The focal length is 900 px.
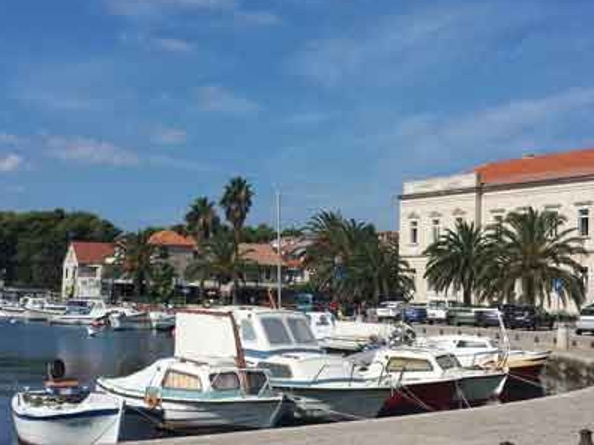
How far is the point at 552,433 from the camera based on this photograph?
14358 millimetres

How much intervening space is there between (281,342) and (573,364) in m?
14.8

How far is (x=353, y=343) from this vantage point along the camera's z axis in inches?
1678

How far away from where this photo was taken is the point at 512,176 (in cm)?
7839

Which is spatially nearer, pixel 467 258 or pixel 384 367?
pixel 384 367

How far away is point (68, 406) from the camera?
735 inches

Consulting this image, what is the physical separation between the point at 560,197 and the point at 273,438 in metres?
62.7

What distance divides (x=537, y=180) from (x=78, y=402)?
198 feet

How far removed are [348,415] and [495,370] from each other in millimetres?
7357

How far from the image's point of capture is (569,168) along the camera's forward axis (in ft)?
243

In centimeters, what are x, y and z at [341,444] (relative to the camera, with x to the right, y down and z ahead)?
(65, 324, 1313)

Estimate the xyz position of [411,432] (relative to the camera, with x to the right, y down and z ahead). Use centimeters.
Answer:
(184, 336, 1438)

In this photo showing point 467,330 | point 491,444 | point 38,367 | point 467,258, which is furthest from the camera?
point 467,258

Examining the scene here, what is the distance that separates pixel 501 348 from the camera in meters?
33.6

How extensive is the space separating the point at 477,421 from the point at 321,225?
61.5 metres

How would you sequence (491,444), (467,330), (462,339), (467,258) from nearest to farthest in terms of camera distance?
(491,444), (462,339), (467,330), (467,258)

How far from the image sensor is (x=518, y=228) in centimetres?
6381

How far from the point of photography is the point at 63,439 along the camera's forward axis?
1831 cm

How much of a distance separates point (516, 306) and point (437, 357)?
35.7 metres

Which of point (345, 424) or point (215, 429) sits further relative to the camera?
point (215, 429)

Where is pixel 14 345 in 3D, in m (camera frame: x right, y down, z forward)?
(-17.97, 7.82, 57.85)

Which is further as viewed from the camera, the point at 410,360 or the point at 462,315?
the point at 462,315

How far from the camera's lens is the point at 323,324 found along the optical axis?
4656cm
